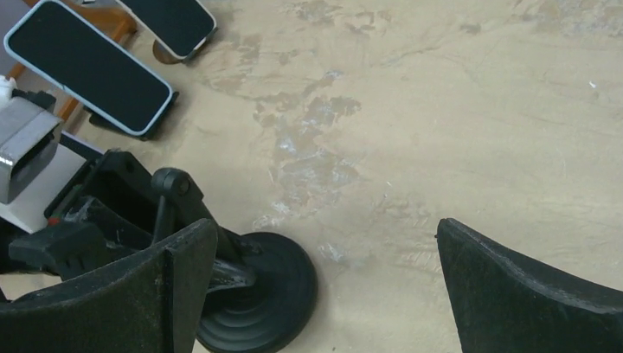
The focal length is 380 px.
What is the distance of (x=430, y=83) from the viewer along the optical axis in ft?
1.275

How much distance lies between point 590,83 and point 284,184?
30.5cm

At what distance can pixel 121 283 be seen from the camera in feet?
0.279

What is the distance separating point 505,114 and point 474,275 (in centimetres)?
28.6

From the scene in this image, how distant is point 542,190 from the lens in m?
0.303

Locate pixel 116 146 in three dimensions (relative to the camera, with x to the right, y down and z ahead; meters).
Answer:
(-0.249, -0.038, 0.493)

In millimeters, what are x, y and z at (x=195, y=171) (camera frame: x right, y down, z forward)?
(-130, -5, 432)

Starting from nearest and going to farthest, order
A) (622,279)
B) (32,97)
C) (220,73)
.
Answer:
(32,97), (622,279), (220,73)

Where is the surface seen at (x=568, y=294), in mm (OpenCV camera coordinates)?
(51, 24, 71)

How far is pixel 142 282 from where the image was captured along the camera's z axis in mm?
93

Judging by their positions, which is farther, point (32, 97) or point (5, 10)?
point (5, 10)

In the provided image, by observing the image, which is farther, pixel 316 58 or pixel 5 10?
pixel 5 10

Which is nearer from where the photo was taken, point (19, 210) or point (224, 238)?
point (19, 210)

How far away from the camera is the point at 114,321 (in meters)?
0.081

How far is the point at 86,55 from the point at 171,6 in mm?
130

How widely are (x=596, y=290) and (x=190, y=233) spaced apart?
11.3cm

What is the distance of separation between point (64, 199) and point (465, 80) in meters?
0.356

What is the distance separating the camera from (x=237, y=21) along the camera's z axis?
541 millimetres

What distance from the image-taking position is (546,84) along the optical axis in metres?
0.347

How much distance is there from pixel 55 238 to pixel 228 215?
21.8 centimetres

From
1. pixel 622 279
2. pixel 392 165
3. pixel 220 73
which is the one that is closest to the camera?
pixel 622 279

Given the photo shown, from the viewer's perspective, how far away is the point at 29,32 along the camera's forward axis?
0.389 meters

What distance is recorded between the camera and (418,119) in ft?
1.224
